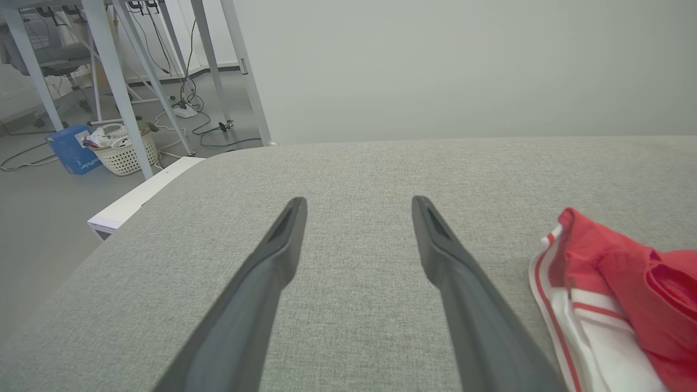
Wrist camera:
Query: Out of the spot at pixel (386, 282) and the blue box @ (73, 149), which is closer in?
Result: spot at pixel (386, 282)
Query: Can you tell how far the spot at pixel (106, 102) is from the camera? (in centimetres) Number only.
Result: 201.7
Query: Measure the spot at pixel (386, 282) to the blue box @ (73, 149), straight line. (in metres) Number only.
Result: 1.674
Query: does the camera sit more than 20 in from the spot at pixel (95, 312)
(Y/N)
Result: N
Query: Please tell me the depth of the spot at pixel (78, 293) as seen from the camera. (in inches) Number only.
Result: 9.3
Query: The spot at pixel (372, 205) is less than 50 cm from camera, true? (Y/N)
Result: Y
